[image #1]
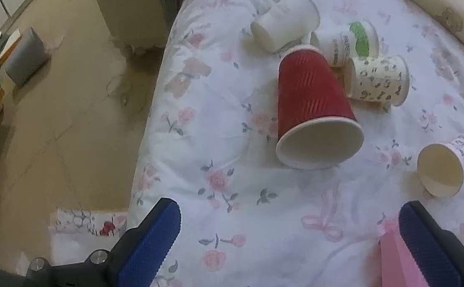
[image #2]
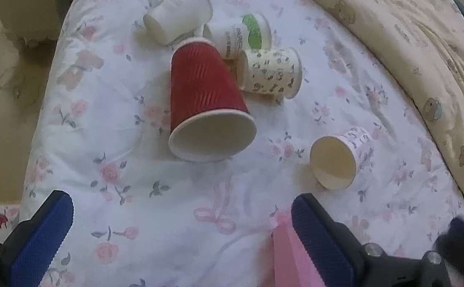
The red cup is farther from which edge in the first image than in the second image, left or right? left
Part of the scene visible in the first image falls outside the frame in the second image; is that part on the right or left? left
